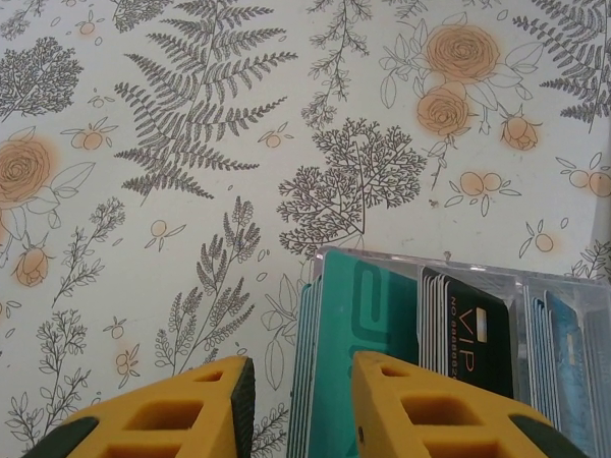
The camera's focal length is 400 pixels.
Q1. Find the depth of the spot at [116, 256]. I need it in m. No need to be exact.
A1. about 0.19 m

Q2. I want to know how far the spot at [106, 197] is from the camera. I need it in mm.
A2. about 204 mm

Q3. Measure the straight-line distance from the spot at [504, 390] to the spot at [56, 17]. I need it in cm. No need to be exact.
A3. about 31 cm

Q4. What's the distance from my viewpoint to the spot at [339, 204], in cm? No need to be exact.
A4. about 20 cm

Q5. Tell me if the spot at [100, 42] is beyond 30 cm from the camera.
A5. no

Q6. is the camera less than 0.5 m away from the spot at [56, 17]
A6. yes

